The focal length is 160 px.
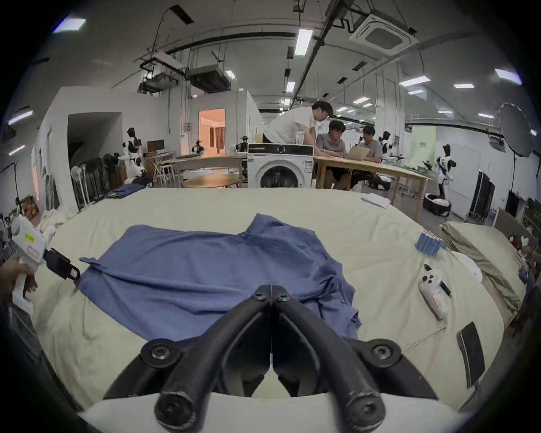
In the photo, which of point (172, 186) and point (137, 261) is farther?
point (172, 186)

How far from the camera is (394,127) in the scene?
13.879 feet

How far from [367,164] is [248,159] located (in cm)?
116.4

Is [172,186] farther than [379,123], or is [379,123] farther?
[379,123]

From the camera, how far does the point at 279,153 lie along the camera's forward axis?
1.285 meters

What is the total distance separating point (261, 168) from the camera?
135.6 centimetres

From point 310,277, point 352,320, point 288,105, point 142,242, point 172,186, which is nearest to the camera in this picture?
point 352,320

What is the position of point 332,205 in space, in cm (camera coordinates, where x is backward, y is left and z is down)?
(-70.1, -28.5, -5.3)

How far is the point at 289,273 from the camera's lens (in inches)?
12.05

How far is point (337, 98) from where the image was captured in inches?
241.63

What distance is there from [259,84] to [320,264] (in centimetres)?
877.4

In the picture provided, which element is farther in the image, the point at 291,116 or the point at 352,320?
the point at 291,116

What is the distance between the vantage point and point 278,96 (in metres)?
6.430

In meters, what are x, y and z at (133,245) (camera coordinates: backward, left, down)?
(-0.346, 0.395, 0.084)

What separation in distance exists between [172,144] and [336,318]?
6.533 meters

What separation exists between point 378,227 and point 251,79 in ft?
28.601

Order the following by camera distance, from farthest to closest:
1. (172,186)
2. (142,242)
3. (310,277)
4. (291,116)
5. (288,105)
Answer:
(288,105) > (172,186) > (291,116) > (142,242) > (310,277)

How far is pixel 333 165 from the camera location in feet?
4.480

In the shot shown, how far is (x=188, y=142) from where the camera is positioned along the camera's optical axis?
5.332 meters

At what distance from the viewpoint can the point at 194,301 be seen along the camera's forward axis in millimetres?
233

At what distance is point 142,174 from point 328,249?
401.2 centimetres

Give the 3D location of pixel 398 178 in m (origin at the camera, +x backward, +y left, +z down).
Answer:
(-1.925, -1.992, -0.592)

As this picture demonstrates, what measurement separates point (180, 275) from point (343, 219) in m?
0.551
